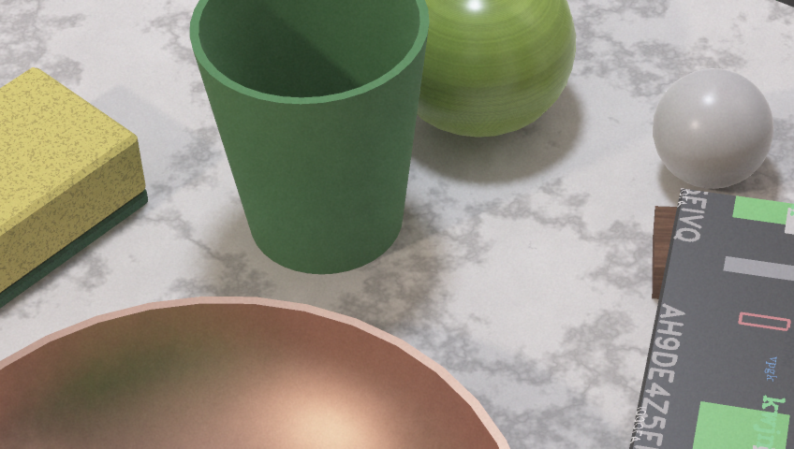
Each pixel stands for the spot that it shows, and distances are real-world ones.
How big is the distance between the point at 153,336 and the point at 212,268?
74 mm

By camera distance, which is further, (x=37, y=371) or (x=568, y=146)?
(x=568, y=146)

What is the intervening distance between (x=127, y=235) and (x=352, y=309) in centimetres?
9.0

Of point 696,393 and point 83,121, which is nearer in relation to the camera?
point 696,393

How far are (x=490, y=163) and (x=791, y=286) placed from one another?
327 millimetres

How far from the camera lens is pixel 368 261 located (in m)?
0.74

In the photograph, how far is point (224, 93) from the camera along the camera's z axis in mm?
673

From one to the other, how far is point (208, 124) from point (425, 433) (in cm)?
19.3

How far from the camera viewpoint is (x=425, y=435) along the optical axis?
0.65 metres

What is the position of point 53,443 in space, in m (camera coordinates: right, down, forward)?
(-0.108, 0.069, 0.661)

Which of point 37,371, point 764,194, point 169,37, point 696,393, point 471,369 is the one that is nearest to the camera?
point 696,393

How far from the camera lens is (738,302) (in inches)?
17.62

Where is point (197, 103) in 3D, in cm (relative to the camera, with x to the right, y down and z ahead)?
(-7.6, -4.6, 80.0)

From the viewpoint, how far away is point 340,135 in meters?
0.68

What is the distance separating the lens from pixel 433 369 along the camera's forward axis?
64.4cm

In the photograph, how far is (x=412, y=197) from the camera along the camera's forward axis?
760 millimetres

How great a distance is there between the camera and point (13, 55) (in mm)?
823
